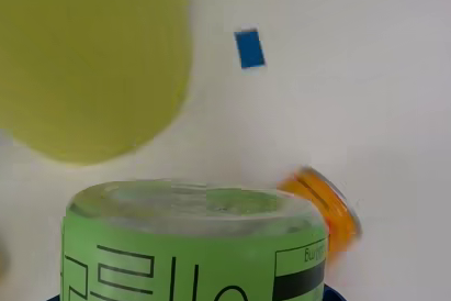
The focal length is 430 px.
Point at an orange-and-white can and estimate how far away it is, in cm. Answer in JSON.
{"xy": [342, 225], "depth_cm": 22.9}
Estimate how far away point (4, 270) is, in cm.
29.5
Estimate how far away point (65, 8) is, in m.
0.17
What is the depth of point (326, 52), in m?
0.33
